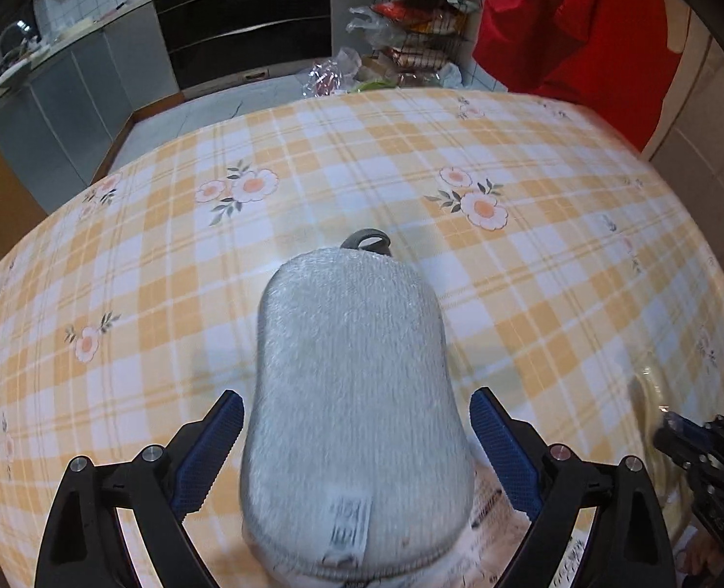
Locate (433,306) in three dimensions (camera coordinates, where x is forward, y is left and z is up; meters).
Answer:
(0.147, -0.036, -0.006)

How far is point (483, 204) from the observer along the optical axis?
209mm

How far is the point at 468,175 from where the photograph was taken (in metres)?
0.224

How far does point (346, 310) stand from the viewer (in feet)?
0.426

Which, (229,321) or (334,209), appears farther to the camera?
(334,209)

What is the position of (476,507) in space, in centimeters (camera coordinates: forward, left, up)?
(11.5, -5.9, -10.7)

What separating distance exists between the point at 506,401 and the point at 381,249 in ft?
0.378

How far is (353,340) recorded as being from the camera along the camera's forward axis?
12.1 centimetres

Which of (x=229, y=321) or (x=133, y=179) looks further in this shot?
(x=133, y=179)

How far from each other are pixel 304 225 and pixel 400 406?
13.3cm

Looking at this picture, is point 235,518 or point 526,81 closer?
point 235,518

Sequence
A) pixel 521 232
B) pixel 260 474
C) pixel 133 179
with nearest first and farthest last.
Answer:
pixel 260 474 → pixel 521 232 → pixel 133 179

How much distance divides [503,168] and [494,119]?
4.18 inches

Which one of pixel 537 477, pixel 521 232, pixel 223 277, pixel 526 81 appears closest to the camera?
pixel 537 477

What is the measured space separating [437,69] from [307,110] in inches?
42.53

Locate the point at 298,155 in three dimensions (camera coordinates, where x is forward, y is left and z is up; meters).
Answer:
(0.228, 0.052, 0.116)

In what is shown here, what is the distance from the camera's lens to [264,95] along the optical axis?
122.4 centimetres

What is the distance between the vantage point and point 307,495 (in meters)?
0.083

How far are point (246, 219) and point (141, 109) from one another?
6.115 ft

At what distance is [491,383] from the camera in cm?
14.7

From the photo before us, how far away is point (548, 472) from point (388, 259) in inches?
4.80

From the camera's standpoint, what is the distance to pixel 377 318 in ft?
0.426

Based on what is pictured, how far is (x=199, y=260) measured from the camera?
177 mm
